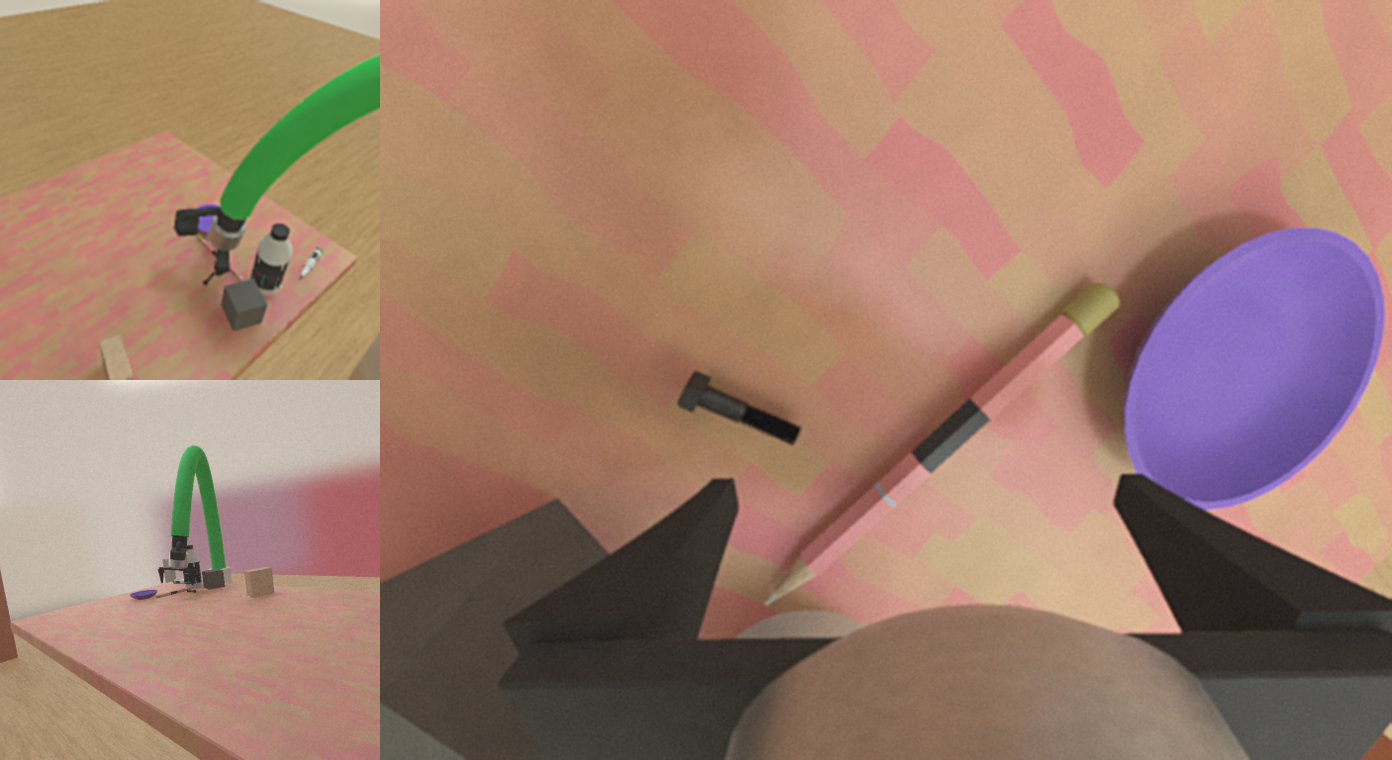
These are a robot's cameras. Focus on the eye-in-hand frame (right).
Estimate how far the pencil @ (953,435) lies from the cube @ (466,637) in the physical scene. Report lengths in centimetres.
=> Straight line: 11.0 cm.
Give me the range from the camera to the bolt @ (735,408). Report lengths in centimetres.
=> Maybe 10.7 cm.
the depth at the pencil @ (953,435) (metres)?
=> It's 0.119 m away.
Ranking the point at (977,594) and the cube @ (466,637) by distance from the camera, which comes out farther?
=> It's the point at (977,594).
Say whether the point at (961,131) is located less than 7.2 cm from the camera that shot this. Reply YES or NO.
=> NO
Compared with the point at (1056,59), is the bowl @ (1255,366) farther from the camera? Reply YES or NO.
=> YES
